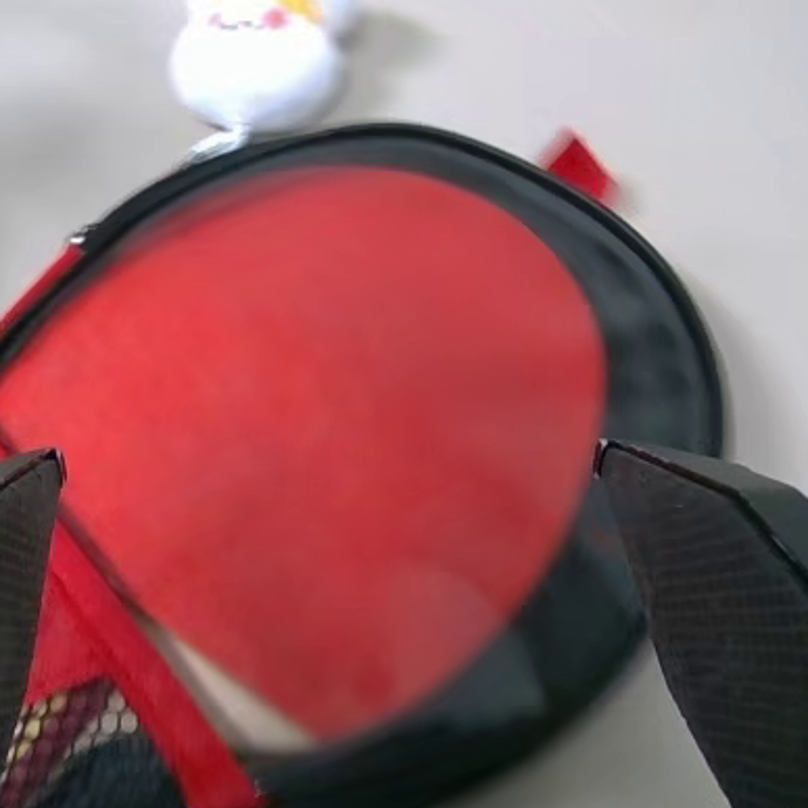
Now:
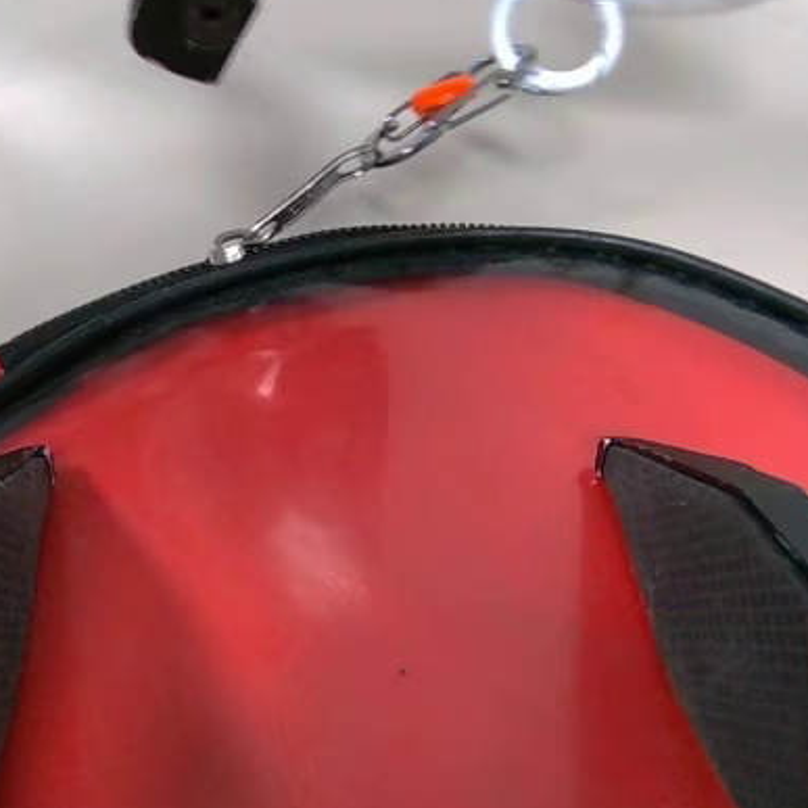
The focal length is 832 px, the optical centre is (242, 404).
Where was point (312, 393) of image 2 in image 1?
[209, 259]
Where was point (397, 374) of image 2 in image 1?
[250, 244]
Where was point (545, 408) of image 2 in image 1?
[323, 249]
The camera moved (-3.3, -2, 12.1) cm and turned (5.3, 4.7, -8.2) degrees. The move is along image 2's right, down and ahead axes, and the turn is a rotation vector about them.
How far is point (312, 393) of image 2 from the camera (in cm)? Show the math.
In image 1: (209, 259)
Lens distortion: small
Without the rotation = (209, 259) rotated by (-5.3, -4.7, 8.2) degrees = (157, 328)
Parallax in x = 157 - 312 = -155 px
Pixels from centre = 157 - 242 = -85 px
Depth = (focal length · move right - pixels from centre · move ahead) / parallax = (832 · (-3.3) - (-85) · 12.1) / (-155) = (-2745.6 - (-1028.5)) / (-155) = -1717.1 / (-155) = 11.1 cm
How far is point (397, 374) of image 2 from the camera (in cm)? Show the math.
In image 1: (250, 244)
Lens distortion: small
Without the rotation = (250, 244) rotated by (-5.3, -4.7, 8.2) degrees = (199, 320)
Parallax in x = 199 - 397 = -198 px
Pixels from centre = 199 - 242 = -43 px
Depth = (focal length · move right - pixels from centre · move ahead) / parallax = (832 · (-3.3) - (-43) · 12.1) / (-198) = (-2745.6 - (-520.3)) / (-198) = -2225.3 / (-198) = 11.2 cm
